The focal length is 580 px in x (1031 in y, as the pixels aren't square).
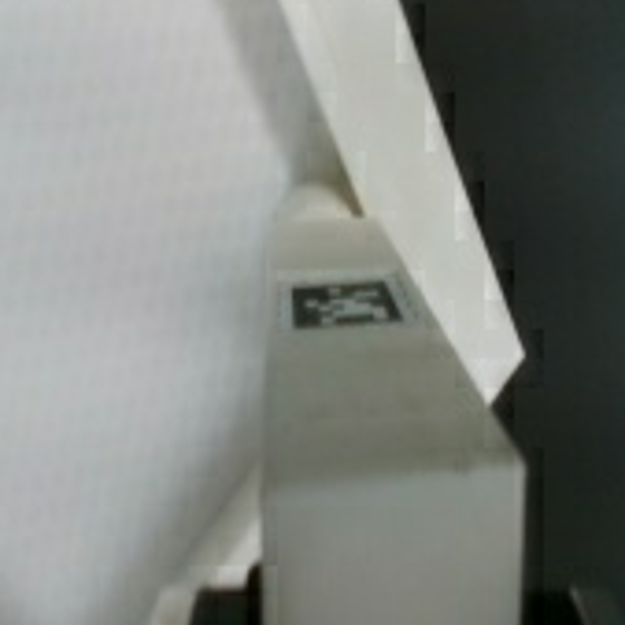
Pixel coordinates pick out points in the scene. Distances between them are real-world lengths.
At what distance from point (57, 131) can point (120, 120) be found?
1.9cm

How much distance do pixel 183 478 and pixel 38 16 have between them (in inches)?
3.73

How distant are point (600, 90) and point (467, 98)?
49mm

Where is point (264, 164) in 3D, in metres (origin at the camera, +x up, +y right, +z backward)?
(0.028, -0.016, -0.195)

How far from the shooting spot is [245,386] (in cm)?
20.6

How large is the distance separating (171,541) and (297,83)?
0.101m

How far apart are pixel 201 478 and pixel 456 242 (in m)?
0.100

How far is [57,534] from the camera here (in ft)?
0.677

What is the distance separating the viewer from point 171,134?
19.1cm

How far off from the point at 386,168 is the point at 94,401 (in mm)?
108

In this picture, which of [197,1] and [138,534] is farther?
[138,534]

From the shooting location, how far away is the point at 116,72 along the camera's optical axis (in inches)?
7.38

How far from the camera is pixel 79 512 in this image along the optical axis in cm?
20.6

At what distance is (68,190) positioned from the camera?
191mm

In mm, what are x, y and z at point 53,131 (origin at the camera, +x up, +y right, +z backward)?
(32, -81, -188)

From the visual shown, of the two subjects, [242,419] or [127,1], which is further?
[242,419]

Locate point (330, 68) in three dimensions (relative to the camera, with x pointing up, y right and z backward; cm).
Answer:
(3.9, 0.5, -16.6)

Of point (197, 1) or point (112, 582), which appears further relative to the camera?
point (112, 582)

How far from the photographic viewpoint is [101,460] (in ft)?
0.670

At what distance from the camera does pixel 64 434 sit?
20.2 centimetres

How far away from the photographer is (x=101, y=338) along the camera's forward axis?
0.198 m
